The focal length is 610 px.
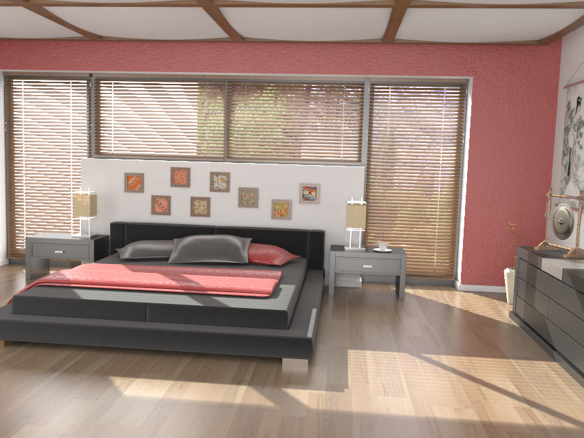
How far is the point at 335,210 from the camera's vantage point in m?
6.07

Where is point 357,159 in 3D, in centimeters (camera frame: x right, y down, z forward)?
(67, -61, 629)

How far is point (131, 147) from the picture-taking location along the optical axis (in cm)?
647

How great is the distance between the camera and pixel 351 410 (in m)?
3.12

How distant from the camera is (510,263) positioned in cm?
608

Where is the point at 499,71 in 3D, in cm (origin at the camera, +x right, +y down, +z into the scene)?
(199, -142, 591)

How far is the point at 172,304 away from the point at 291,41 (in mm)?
2984

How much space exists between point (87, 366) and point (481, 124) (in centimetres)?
427

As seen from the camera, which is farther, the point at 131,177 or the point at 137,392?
the point at 131,177

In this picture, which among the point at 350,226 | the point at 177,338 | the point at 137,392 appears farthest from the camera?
the point at 350,226

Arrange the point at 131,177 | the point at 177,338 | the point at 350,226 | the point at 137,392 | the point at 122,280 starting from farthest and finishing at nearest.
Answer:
the point at 131,177, the point at 350,226, the point at 122,280, the point at 177,338, the point at 137,392

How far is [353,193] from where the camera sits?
19.8 ft

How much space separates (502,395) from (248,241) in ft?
9.34

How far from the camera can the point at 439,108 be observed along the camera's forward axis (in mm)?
6222

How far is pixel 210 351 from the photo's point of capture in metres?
3.77

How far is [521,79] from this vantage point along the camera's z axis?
590 centimetres

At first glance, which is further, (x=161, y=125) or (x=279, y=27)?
(x=161, y=125)

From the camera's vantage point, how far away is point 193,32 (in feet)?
17.6

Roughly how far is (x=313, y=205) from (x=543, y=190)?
2.24 m

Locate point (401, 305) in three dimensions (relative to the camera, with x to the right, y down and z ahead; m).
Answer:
(0.97, 0.77, 5.42)

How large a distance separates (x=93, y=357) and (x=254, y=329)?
1.01 m

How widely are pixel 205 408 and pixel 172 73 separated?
4091 millimetres

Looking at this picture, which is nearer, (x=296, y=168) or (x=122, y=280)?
(x=122, y=280)
